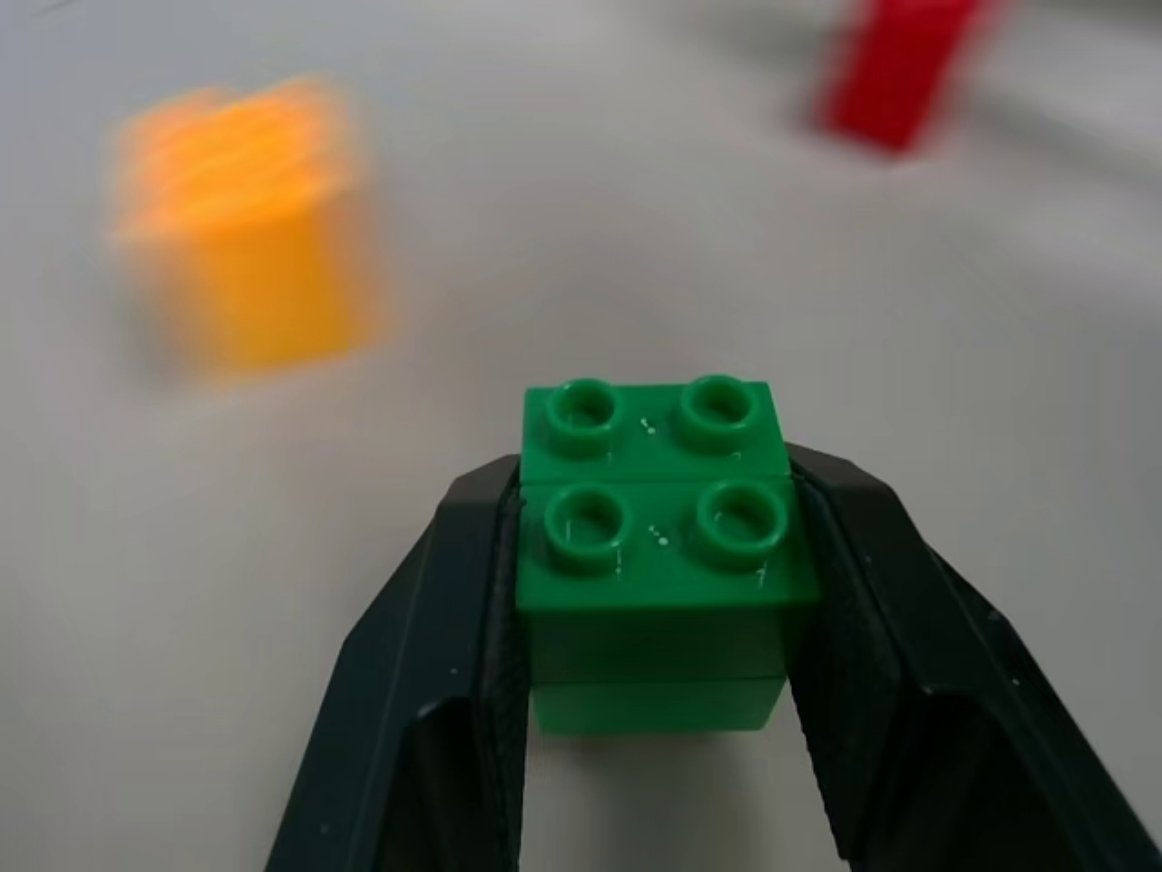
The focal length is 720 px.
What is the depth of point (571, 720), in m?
0.091
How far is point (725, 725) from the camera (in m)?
0.086
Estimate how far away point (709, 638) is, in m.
0.078
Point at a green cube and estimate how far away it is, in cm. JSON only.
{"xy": [658, 556], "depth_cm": 7.6}
